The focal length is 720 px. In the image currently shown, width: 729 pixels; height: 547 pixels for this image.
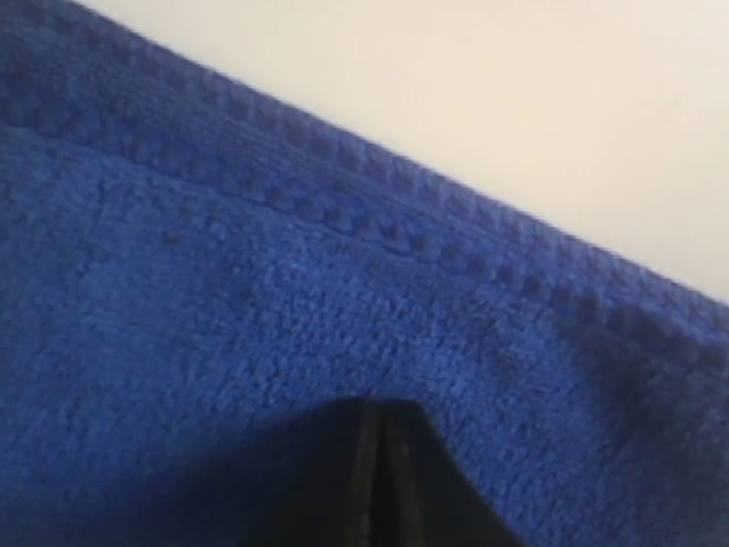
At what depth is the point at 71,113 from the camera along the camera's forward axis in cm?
11.9

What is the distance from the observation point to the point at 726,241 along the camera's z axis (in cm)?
12.4

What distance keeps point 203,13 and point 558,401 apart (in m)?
0.087

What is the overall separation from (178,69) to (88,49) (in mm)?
15

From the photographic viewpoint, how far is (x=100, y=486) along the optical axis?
0.398 feet

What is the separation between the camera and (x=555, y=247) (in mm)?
121

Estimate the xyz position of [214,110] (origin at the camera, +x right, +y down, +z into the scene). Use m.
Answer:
(-0.025, -0.027, 0.120)

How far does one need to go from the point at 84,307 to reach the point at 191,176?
0.028 meters

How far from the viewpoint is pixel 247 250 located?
0.390ft

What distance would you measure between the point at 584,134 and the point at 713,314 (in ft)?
0.120

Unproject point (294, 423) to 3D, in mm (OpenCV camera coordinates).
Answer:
(-12, 25, 122)

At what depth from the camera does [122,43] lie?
0.120 meters

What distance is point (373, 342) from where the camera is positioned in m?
0.121

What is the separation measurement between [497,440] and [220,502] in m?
0.048

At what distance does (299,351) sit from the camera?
0.396ft

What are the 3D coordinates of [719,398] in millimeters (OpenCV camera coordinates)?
(54, 19, 110)

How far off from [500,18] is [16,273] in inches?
3.52

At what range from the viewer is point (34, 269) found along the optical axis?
0.118 metres
